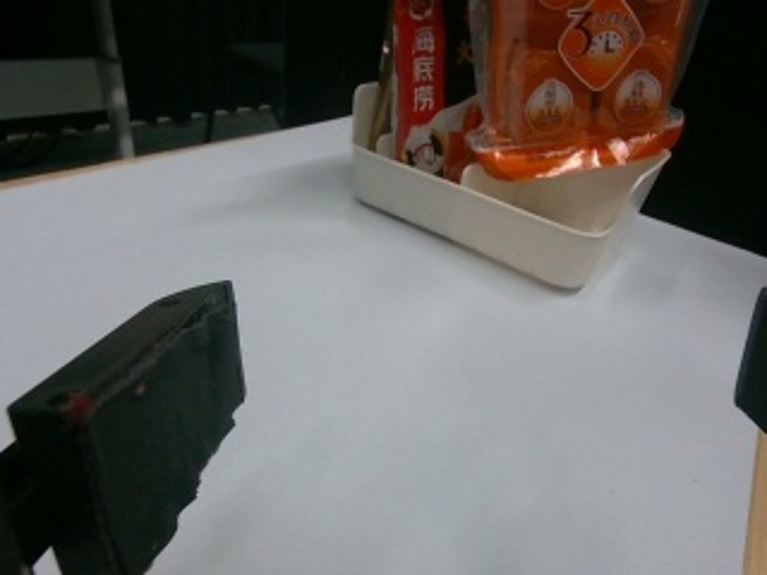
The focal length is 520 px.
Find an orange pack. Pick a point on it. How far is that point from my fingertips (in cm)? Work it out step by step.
Where the fingertips would meet: pixel (485, 322), depth ~ 11.4 cm
Orange pack: pixel (581, 58), depth ~ 33.0 cm
Forward = object depth - fingertip depth = 33.0 - 11.4 = 21.6 cm
Right of the fingertips ~ 7.9 cm
Down from the fingertips ~ -15.4 cm
Straight-line distance = sqrt(forward**2 + right**2 + down**2) = sqrt(21.6**2 + 7.9**2 + (-15.4)**2) = 27.7 cm
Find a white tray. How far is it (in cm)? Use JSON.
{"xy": [545, 224], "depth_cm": 35.6}
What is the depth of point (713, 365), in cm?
33.8
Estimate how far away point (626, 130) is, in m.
0.357
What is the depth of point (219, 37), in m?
2.235
